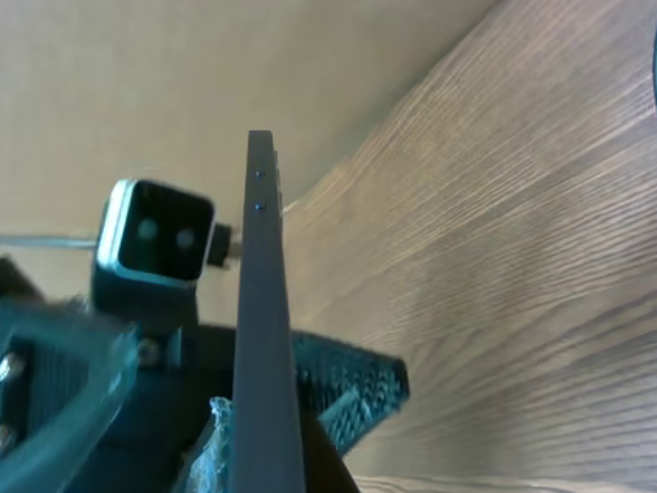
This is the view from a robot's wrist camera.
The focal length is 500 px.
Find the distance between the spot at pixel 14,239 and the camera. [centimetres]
84.6

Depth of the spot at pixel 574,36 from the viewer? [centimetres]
37.8

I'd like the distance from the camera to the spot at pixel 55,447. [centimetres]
12.3

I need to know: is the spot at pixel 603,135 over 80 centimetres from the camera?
no

